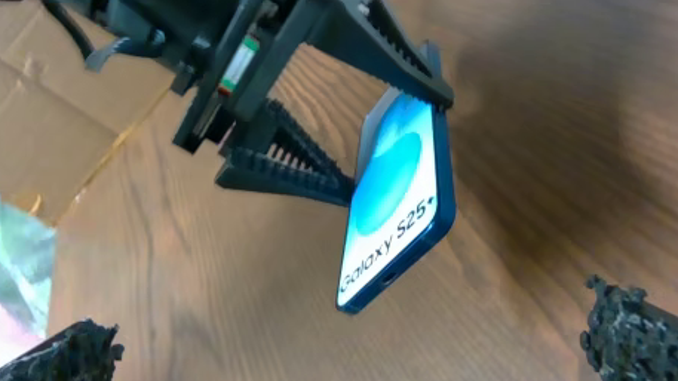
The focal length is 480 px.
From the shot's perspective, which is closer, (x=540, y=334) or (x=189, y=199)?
(x=540, y=334)

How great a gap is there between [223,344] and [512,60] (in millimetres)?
309

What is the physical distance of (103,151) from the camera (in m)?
0.82

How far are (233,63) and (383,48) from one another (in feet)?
0.20

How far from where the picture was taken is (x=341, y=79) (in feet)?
1.56

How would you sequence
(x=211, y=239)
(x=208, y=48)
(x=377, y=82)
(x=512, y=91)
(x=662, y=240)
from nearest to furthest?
(x=208, y=48) < (x=662, y=240) < (x=512, y=91) < (x=377, y=82) < (x=211, y=239)

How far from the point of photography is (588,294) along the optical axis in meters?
0.23

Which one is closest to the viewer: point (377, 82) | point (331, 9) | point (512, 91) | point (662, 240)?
point (331, 9)

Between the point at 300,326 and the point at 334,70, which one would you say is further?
the point at 334,70

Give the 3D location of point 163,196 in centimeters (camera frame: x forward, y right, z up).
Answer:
(60.8, -22.3, -0.7)

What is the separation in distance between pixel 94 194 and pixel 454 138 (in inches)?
26.06

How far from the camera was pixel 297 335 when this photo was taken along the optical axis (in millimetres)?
341

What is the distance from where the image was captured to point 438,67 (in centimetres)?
25.7

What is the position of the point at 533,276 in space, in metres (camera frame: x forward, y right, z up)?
(0.256, 0.102, -0.045)

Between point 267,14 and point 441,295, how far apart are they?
0.18 metres

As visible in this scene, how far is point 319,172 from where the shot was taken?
271 millimetres

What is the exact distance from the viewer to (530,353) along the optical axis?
238 millimetres

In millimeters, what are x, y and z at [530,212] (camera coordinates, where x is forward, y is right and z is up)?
(275, 108, -12)

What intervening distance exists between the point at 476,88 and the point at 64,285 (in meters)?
0.62

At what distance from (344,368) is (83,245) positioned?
1.805ft

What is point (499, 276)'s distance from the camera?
26.8 centimetres

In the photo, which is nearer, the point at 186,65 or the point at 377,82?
the point at 186,65

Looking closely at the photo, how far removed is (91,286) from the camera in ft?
1.99
